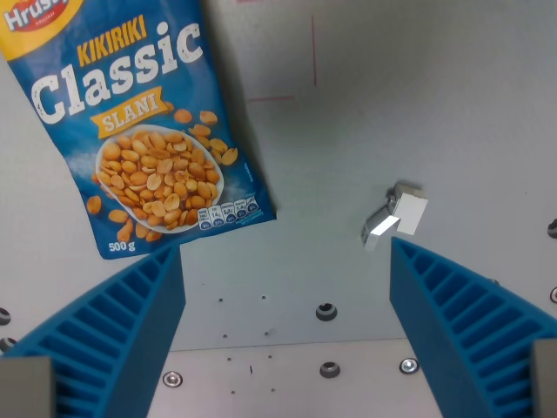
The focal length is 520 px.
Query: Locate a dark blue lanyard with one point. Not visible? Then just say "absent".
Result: absent
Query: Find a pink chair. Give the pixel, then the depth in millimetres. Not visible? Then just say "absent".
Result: absent
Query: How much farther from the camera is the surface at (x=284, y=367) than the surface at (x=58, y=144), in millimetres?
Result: 169 millimeters.
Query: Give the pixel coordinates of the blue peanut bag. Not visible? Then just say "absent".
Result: (x=144, y=131)
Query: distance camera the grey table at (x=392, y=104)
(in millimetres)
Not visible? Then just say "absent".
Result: 477 millimeters.
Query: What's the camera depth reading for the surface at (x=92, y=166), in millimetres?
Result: 461 millimeters.
